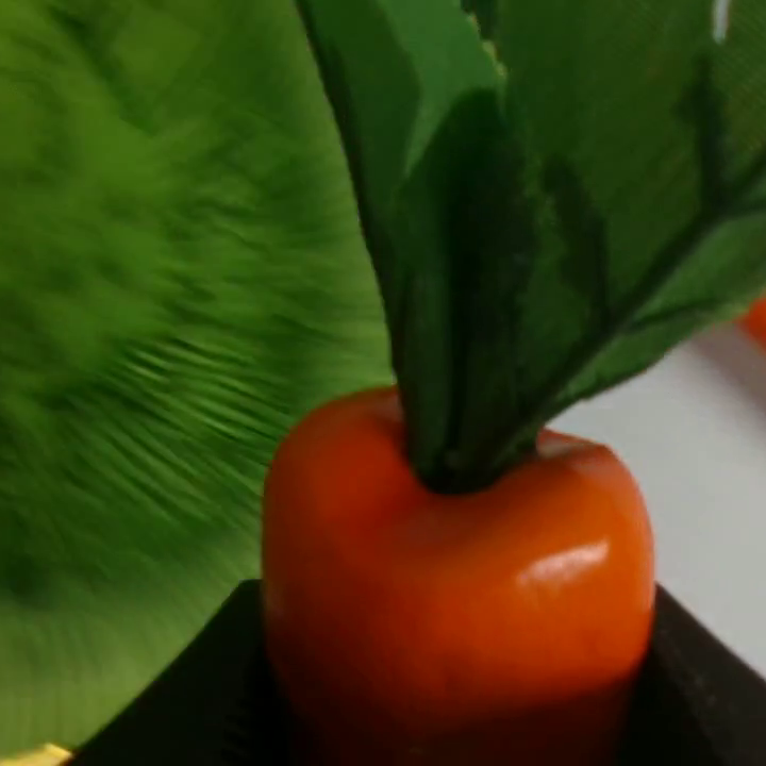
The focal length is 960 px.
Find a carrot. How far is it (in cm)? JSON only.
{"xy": [460, 604], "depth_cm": 7.7}
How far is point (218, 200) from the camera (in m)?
0.24
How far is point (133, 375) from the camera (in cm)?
24.7
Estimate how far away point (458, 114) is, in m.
0.08
